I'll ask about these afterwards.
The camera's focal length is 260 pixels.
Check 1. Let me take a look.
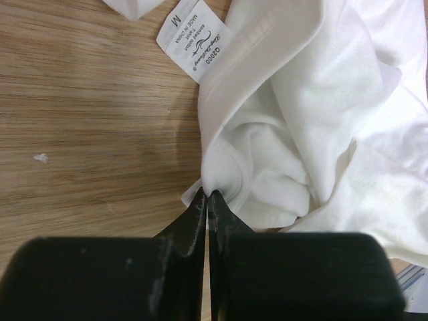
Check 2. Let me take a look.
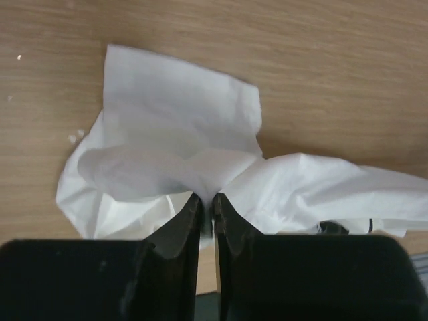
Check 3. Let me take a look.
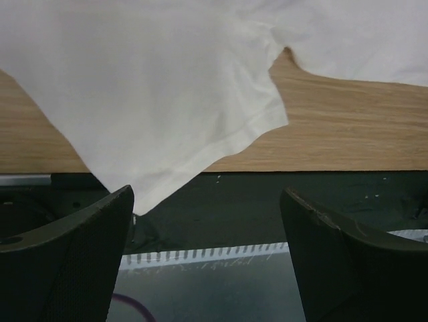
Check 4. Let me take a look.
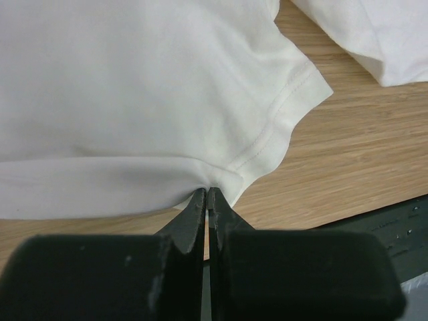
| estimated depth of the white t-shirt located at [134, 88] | 12 cm. |
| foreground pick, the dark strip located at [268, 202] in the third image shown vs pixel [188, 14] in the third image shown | Pixel [188, 14] in the third image shown. |
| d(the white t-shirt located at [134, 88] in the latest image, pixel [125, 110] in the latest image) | 1 cm. |
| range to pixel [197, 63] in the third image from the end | 26 cm. |
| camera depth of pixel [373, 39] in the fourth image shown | 15 cm. |
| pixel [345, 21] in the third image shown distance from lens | 23 cm. |
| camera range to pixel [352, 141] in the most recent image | 19 cm. |
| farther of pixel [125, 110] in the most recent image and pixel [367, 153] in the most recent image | Pixel [367, 153] in the most recent image. |
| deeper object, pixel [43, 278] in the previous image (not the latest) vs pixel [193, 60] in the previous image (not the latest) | Pixel [193, 60] in the previous image (not the latest). |
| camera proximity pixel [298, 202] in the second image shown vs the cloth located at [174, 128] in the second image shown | The cloth located at [174, 128] in the second image shown. |
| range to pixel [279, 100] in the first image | 14 cm. |
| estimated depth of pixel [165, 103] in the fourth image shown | 13 cm. |
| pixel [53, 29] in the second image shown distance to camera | 22 cm. |
